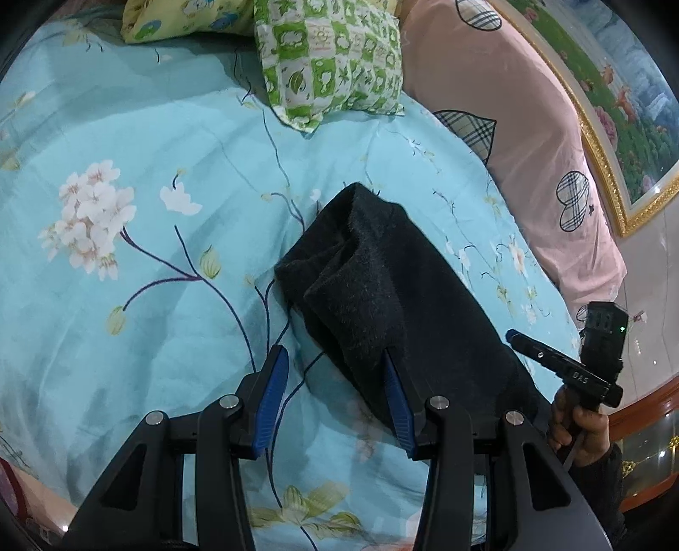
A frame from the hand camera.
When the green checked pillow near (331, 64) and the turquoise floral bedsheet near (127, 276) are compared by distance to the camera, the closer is the turquoise floral bedsheet.
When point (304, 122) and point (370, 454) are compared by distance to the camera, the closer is point (370, 454).
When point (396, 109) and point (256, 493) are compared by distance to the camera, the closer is point (256, 493).
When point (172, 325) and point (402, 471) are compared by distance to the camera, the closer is point (172, 325).
